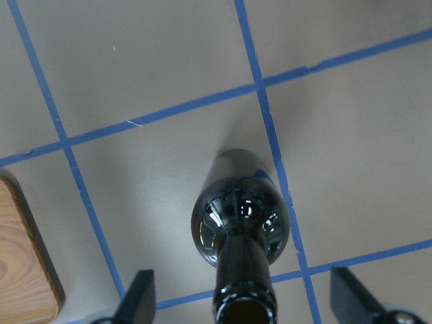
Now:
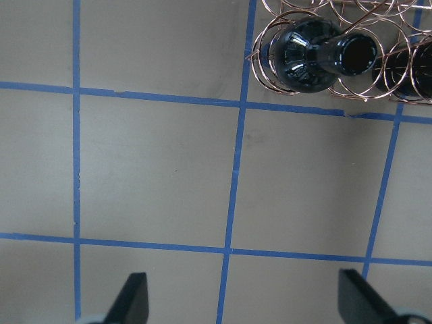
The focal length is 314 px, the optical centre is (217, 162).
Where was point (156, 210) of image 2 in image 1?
[397, 201]
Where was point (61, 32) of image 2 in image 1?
[222, 19]
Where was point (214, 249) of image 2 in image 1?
out of view
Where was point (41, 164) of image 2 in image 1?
hidden
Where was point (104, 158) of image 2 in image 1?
[314, 157]
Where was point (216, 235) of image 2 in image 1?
out of view
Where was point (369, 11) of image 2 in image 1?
out of view
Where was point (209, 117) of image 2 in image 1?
out of view
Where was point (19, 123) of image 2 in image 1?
[201, 151]
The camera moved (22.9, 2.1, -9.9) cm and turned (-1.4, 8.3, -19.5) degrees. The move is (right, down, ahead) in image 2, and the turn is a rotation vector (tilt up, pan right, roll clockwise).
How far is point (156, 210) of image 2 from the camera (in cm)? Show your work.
Same point in image 1: (397, 201)
Lens distortion: small
Corrected for the turn = (397, 201) rotated by (1.4, -8.3, 19.5) degrees = (321, 238)
Shift in x = 321 - 156 = 165 px
Pixels from centre = 321 - 217 = 104 px
Depth = (focal length * move right - pixels from centre * move ahead) / shift = (314 * 22.9 - 104 * (-9.9)) / 165 = (7190.6 - (-1029.6)) / 165 = 8220.2 / 165 = 49.8 cm
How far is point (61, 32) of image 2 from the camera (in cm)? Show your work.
Same point in image 1: (222, 19)
Lens distortion: small
Corrected for the turn = (222, 19) rotated by (1.4, -8.3, 19.5) degrees = (226, 13)
Shift in x = 226 - 61 = 165 px
Pixels from centre = 226 - 217 = 9 px
Depth = (focal length * move right - pixels from centre * move ahead) / shift = (314 * 22.9 - 9 * (-9.9)) / 165 = (7190.6 - (-89.1)) / 165 = 7279.7 / 165 = 44.1 cm
